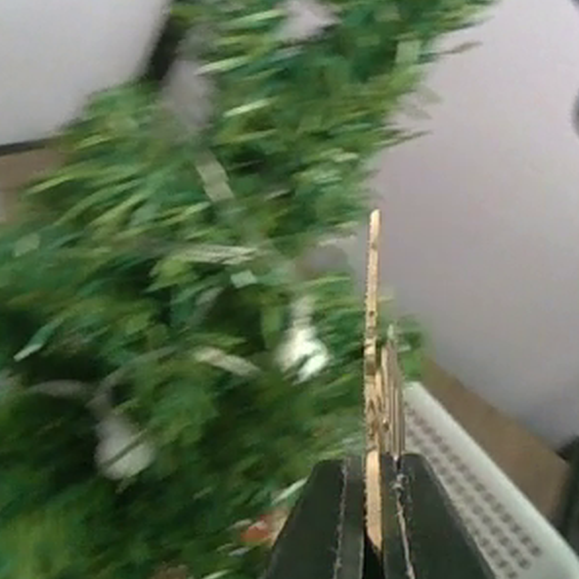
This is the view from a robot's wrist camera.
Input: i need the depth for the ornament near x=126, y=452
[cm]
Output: It's about 23.1 centimetres away.
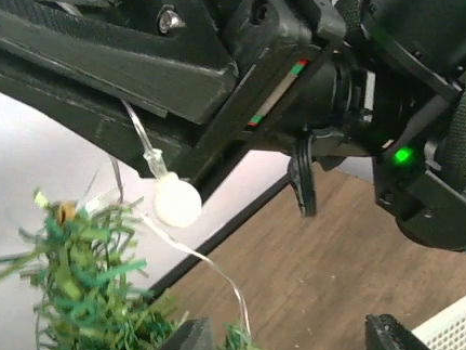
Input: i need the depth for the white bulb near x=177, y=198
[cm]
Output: It's about 13.5 centimetres away.
